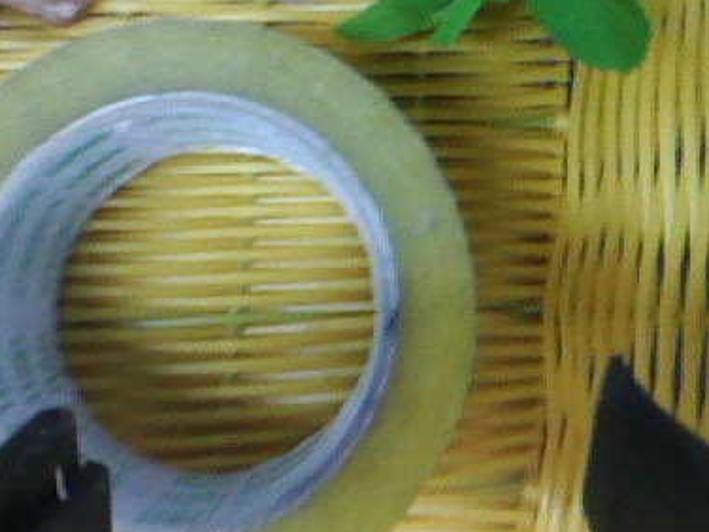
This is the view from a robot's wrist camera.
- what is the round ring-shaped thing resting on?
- the roll of tape is on a yellow woven surface.
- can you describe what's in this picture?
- a big roll of clear, yellowish tape lies on a woven yellow surface, with its left side cut off by the frame. there are some green leaves at the top and a bit of something pinkish in the top left corner. dark gripper fingers poke in at the bottom left and bottom right.
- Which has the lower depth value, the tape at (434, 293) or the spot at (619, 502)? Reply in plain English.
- The spot at (619, 502) is the nearer one.
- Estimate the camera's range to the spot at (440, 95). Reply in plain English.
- Estimated at 0.23 metres.
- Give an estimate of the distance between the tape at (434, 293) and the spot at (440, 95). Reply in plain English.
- Around 0.07 metres.
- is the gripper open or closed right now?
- it's open
